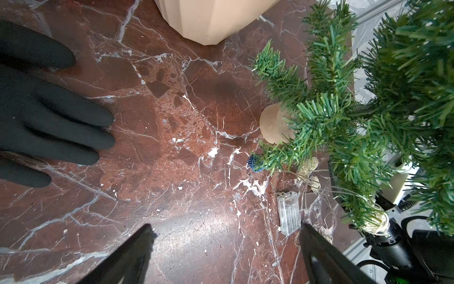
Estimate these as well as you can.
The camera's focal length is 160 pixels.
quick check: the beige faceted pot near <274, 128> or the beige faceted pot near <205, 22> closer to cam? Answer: the beige faceted pot near <205, 22>
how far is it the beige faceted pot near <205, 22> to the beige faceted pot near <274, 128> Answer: ~19.7cm
